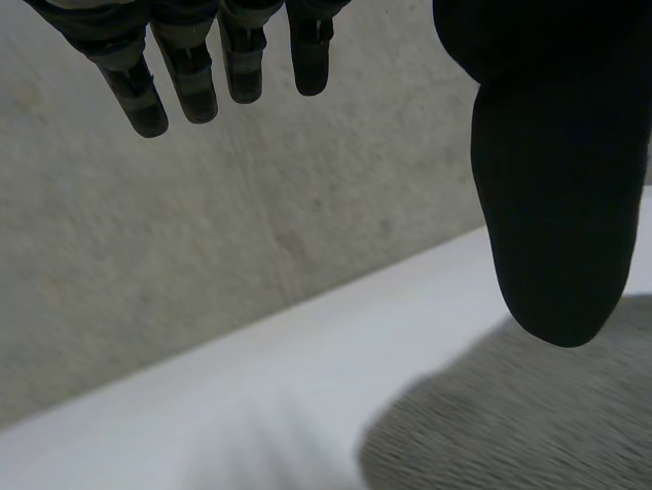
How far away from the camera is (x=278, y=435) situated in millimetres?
339

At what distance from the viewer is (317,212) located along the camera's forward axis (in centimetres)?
69.7

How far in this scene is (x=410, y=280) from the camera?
62.8 centimetres

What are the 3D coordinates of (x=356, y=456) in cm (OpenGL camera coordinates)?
(2.2, -15.1, -28.6)

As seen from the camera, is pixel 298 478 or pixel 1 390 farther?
pixel 1 390

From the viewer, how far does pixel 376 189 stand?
0.74m

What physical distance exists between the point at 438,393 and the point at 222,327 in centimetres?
40.5

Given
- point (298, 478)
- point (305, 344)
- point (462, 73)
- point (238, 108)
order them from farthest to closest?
point (462, 73)
point (238, 108)
point (305, 344)
point (298, 478)

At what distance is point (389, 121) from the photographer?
0.75m

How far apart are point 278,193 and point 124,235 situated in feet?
0.79

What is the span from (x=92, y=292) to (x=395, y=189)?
52.6cm

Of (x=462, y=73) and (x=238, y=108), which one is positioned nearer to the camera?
(x=238, y=108)

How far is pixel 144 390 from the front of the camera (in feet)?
1.71

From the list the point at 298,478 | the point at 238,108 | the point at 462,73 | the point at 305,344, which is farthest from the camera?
the point at 462,73

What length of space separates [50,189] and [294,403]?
1.467ft

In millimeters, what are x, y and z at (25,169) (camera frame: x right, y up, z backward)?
(-404, 102, -538)

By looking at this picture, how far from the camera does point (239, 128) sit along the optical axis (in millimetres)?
645

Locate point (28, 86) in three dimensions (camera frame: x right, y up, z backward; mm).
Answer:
(-400, 212, -539)

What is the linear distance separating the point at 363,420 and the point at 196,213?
422mm

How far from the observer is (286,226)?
677mm

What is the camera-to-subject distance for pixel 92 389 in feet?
1.87

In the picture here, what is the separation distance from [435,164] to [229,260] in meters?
0.43
